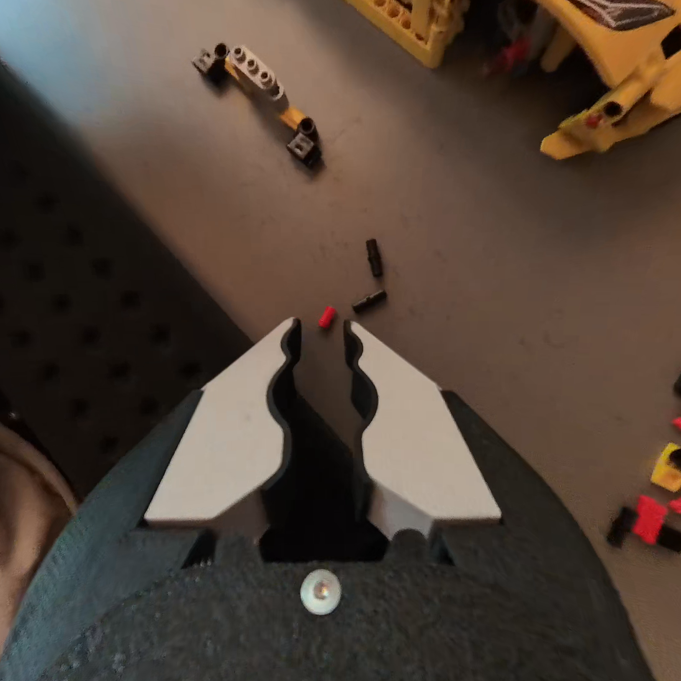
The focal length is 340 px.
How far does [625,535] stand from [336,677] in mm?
152

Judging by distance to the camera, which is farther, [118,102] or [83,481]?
[118,102]

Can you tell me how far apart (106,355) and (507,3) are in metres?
0.211

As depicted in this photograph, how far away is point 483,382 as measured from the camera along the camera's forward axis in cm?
14.8

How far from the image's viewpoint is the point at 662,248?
0.142 meters

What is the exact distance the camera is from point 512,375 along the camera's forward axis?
14.6 cm

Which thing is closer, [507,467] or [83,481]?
[507,467]

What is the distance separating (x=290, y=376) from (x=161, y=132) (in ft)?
0.505

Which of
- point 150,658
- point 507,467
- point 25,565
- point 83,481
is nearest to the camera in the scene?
point 150,658

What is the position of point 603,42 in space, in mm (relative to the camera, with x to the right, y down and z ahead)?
(75, -85, 105)

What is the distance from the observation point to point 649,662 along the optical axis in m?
0.133

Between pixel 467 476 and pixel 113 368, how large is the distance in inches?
5.81

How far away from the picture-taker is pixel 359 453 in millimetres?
75

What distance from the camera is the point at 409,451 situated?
0.076 metres

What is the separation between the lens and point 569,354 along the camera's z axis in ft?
0.472

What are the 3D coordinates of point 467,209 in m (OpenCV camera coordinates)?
(0.055, -0.056, 0.153)

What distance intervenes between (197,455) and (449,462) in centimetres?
5.6

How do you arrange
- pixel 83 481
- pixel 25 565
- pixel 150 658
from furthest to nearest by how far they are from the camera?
pixel 25 565, pixel 83 481, pixel 150 658

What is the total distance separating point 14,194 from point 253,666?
0.214m

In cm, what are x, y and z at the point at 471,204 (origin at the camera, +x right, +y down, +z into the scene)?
(5.7, -5.8, 15.3)

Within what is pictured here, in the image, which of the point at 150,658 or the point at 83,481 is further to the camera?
the point at 83,481

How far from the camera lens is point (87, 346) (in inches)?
5.74

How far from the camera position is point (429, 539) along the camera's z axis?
0.062 m
